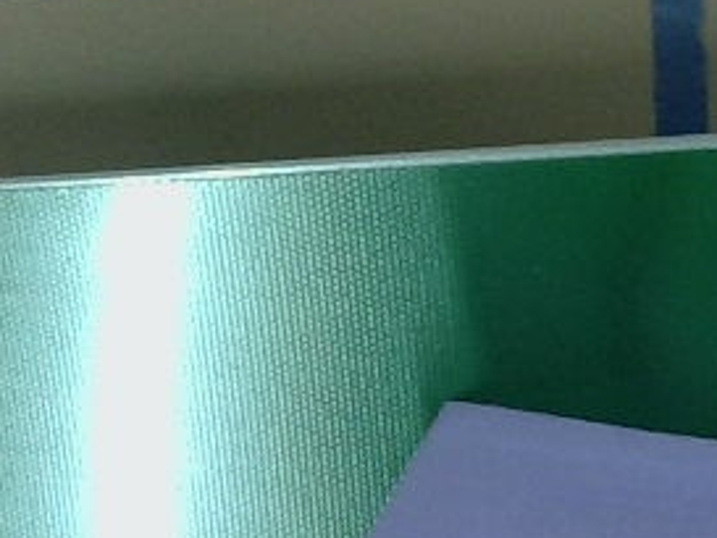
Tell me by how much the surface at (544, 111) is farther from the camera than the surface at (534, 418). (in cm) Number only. 6.3
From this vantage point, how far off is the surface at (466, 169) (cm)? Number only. 17.2
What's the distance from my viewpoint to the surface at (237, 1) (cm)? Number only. 24.9
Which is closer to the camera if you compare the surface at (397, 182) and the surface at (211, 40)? surface at (397, 182)
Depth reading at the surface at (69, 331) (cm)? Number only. 19.2
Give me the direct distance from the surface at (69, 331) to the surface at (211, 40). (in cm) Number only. 8.3
